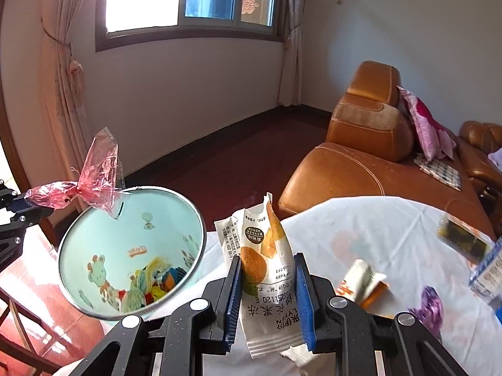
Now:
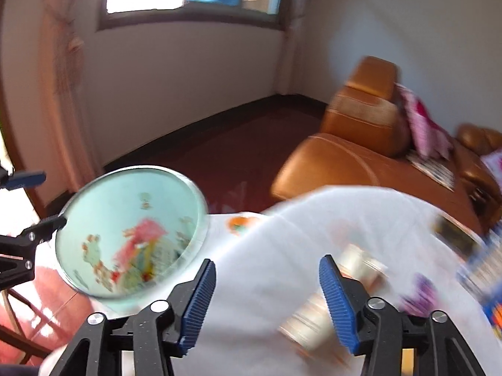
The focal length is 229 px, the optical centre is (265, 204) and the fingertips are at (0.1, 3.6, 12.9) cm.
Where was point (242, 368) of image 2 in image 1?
out of view
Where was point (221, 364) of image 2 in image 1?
out of view
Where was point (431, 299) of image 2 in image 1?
[434, 306]
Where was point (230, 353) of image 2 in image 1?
out of view
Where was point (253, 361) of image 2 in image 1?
out of view
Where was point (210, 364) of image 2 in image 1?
out of view
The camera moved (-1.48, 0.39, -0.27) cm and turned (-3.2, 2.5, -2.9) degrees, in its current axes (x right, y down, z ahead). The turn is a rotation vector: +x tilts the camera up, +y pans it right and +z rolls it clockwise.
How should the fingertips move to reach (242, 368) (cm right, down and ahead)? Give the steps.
In image 1: out of view, so can't triangulate
Estimated depth ≈ 14.4 cm
Right of the camera ≈ -1.8 cm
Down from the camera ≈ 12.7 cm
From the fingertips = (right, down, depth) − fingertips = (-1.8, 12.7, 14.4) − (0.1, 3.6, 12.9) = (-1.9, 9.1, 1.5) cm
Is that point where the fingertips would close? no
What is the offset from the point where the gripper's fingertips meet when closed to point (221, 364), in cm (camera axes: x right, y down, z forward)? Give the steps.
In image 1: out of view, so can't triangulate
Estimated depth ≈ 14.2 cm
Right of the camera ≈ -3.4 cm
Down from the camera ≈ 12.3 cm
From the fingertips = (right, down, depth) − fingertips = (-3.4, 12.3, 14.2) − (0.1, 3.6, 12.9) = (-3.5, 8.7, 1.3) cm
Is that point where the fingertips would close? no
